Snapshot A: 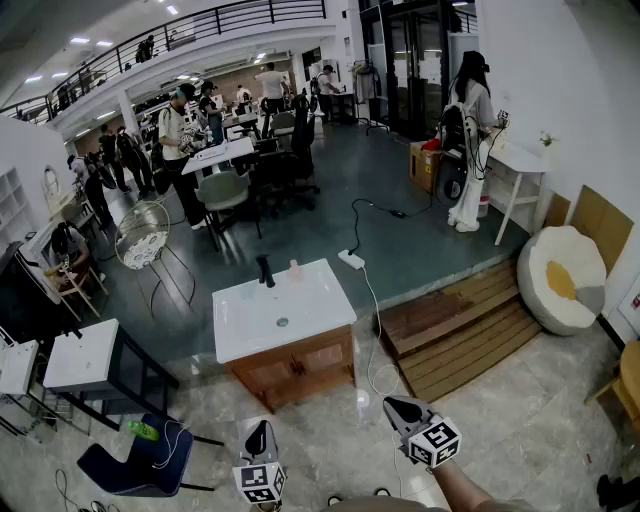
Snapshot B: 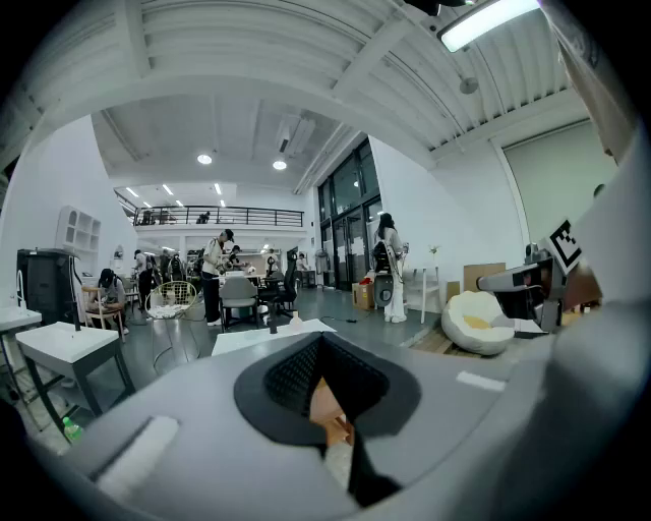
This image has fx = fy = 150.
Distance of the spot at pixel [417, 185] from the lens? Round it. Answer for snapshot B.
~8ft
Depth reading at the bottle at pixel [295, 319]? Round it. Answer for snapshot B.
~3ft
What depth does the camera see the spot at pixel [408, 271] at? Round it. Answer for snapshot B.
~7ft
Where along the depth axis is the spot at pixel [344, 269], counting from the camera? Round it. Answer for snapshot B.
~17ft
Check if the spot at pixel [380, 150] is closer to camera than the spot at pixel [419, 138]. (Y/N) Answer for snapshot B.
N
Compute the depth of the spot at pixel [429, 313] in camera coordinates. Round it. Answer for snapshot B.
~7ft
